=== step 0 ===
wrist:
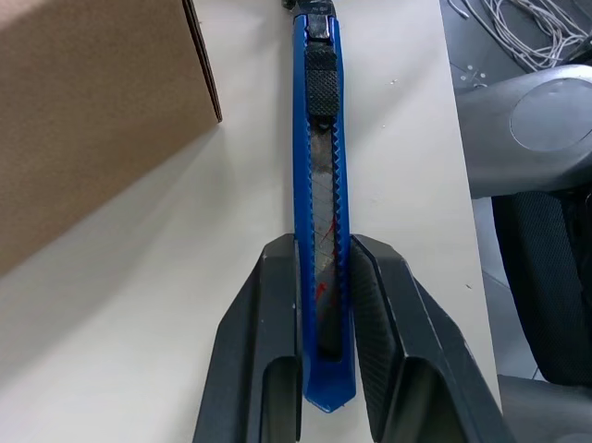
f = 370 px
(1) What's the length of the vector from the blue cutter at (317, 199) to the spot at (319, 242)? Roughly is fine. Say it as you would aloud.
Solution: Thirteen millimetres
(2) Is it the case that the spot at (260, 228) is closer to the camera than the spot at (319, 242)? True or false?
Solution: False
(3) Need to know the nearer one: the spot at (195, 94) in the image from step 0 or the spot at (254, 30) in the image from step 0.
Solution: The spot at (195, 94) in the image from step 0
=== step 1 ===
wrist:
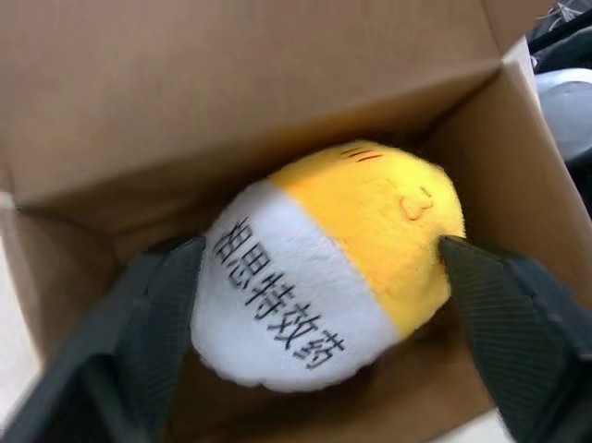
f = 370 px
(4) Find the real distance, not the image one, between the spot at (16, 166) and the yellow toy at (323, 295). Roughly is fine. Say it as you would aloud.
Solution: Eighty-two millimetres
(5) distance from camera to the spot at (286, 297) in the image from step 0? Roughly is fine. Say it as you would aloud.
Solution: Sixty-nine millimetres
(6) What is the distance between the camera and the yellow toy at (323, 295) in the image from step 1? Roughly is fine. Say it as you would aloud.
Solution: Ninety-five millimetres
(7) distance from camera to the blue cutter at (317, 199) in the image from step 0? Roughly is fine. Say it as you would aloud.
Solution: One hundred three millimetres
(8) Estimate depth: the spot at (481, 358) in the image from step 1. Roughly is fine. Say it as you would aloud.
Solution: Eighty-three millimetres
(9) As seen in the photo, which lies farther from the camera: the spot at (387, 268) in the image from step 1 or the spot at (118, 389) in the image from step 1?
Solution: The spot at (387, 268) in the image from step 1
